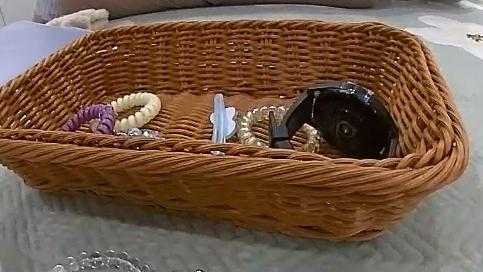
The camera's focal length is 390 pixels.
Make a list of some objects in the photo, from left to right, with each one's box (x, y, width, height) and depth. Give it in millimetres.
- purple hair tie: [59, 104, 57, 30]; 241 mm
- pearl bracelet: [111, 92, 51, 41]; 259 mm
- pearl bracelet: [237, 106, 84, 47]; 218 mm

